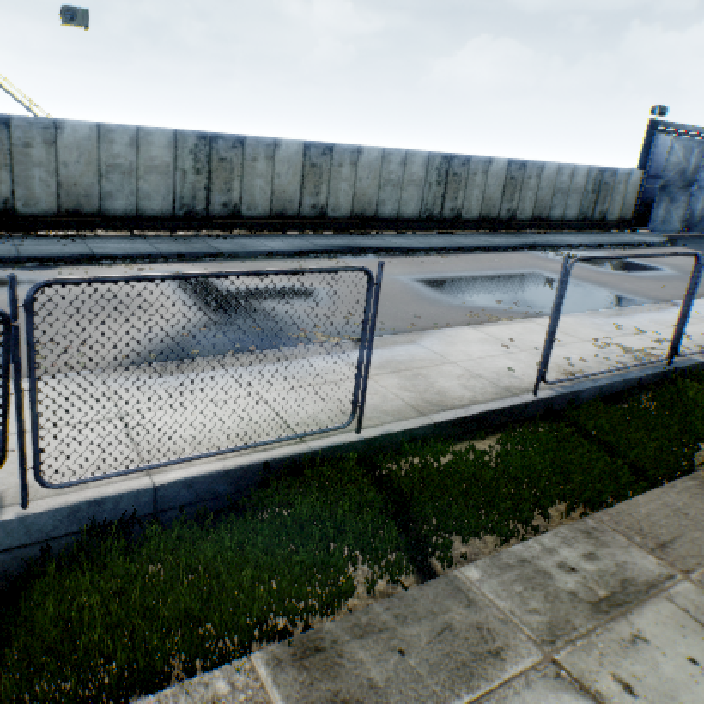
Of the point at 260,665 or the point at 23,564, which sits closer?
the point at 260,665

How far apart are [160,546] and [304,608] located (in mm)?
1424

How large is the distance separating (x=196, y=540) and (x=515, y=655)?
2847mm

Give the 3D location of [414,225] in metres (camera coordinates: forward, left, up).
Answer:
(23.98, -2.63, 5.60)

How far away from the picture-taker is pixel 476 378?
9290 millimetres

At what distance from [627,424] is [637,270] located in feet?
50.5

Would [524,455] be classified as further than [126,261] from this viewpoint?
No

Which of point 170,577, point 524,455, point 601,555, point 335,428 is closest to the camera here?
point 170,577

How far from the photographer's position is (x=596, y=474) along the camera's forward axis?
23.4ft

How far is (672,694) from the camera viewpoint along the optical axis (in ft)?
14.3

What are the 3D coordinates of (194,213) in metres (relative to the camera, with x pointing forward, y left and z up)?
(18.16, 5.48, 4.84)

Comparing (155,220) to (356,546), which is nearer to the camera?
(356,546)

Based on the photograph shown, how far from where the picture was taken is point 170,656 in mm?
4085

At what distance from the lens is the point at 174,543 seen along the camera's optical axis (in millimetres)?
5087

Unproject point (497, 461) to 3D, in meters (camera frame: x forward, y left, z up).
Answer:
(7.24, -1.74, -1.30)

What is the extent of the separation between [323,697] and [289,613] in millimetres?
819

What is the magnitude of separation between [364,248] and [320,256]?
6.59 feet

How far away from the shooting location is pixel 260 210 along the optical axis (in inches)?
769

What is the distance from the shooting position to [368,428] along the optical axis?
7.25m

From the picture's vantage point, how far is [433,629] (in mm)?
4504

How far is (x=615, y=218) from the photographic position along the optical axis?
32.2 metres

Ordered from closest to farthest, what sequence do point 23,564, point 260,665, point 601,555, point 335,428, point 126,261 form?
point 260,665 → point 23,564 → point 601,555 → point 335,428 → point 126,261

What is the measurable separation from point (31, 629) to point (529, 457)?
5.62m
